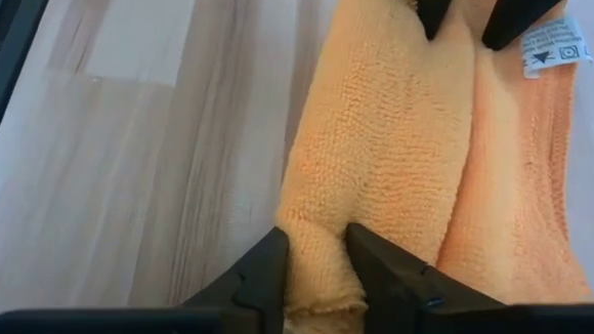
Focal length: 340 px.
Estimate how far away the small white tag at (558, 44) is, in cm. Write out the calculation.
Real size ≈ 2.3 cm
Endpoints: (523, 56), (582, 37)
Size in pixels = √((582 - 523)² + (56 - 37)²) = 62 px
Depth = focal length × real size / size in pixels = 340 × 2.3 / 62 = 12.6 cm
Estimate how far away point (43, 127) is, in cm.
10.2
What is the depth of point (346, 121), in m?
0.106
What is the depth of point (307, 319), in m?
0.089
